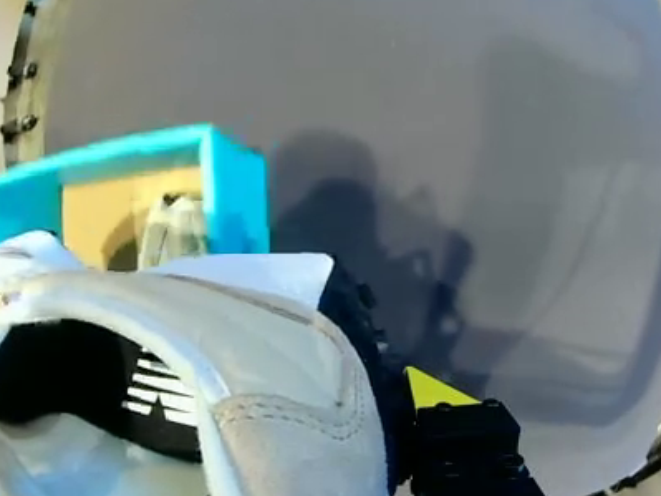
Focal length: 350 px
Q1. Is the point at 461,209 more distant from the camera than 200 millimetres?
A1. Yes.

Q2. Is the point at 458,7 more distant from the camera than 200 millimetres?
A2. Yes.

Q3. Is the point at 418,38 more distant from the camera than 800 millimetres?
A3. No.

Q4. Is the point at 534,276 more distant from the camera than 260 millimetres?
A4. Yes.

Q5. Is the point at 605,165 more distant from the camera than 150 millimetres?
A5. Yes.

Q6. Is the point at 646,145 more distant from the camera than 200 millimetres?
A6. Yes.

